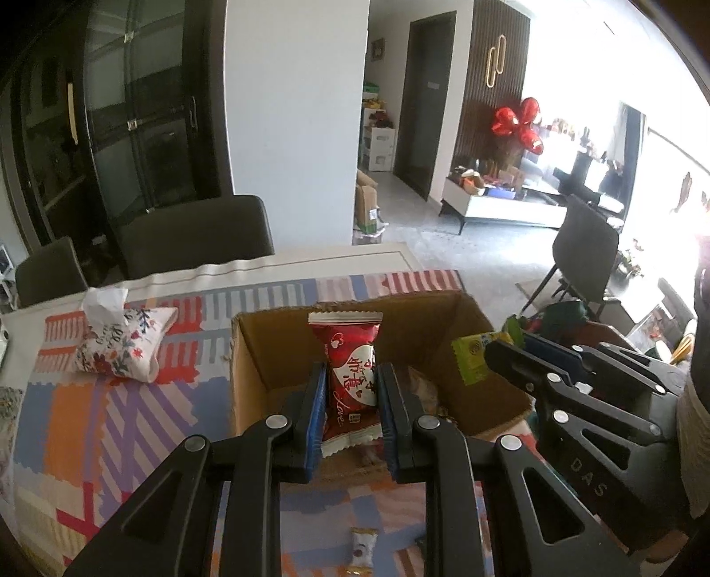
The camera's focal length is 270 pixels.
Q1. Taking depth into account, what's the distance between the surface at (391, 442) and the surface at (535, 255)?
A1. 105.0 in

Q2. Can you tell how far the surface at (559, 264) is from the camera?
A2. 44.8 in

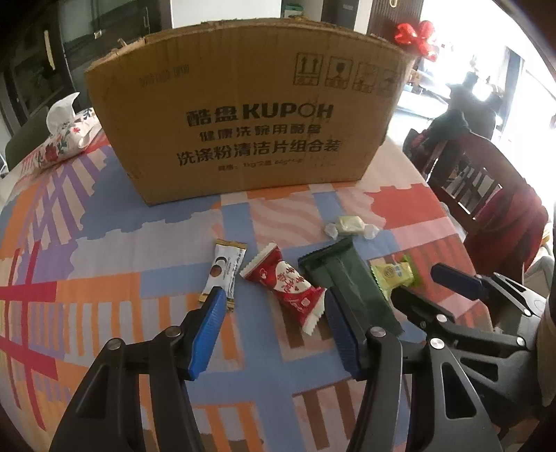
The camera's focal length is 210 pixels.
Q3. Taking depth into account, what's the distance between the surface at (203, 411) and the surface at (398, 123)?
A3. 101.3 in

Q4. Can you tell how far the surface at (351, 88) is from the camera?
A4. 4.5 in

